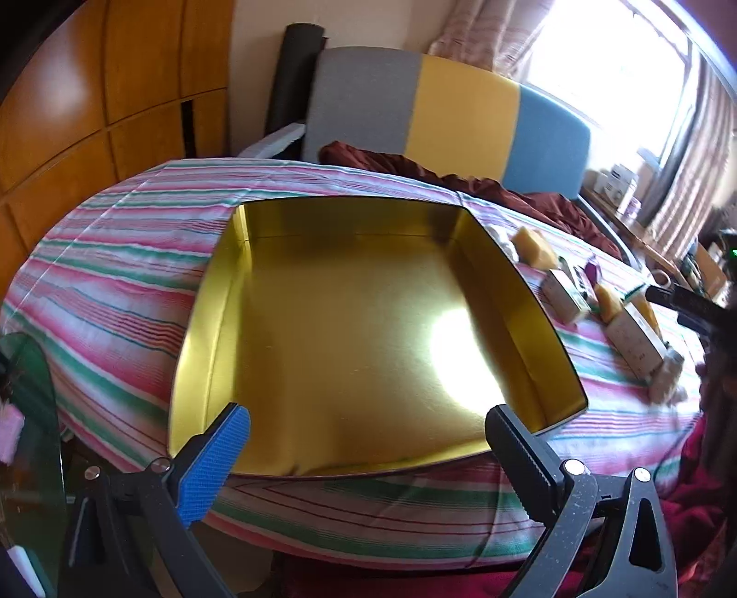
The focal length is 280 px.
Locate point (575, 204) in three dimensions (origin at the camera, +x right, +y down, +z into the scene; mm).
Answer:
(883, -491, 877)

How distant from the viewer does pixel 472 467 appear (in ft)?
0.560

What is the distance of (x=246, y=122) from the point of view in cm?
104.2

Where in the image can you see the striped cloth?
[115,275]

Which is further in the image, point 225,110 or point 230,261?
point 225,110

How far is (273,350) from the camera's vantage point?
21.7 cm

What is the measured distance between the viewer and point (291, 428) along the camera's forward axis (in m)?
0.179

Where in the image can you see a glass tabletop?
(27, 414)

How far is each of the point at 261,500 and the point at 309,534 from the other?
0.038 meters

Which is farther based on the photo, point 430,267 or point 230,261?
point 430,267

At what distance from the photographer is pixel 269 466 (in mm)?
159

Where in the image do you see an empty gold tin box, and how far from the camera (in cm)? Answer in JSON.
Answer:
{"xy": [216, 294], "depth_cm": 21.3}

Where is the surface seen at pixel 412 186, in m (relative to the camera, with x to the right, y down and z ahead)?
(0.083, -0.242, 0.466)

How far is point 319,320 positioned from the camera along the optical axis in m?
0.243

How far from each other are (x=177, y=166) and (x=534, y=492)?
30.40 inches

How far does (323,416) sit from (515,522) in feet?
0.542

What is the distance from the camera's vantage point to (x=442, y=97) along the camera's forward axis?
0.735 meters

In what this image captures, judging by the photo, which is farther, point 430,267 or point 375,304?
point 430,267

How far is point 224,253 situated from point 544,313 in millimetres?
291

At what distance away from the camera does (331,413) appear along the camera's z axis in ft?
0.625
